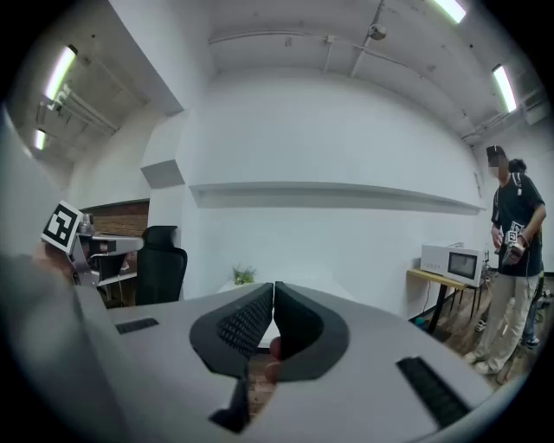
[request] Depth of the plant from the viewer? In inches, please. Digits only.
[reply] 33.7
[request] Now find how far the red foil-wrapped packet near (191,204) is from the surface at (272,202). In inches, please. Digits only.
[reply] red foil-wrapped packet not visible
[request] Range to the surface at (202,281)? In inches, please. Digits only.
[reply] 37.4
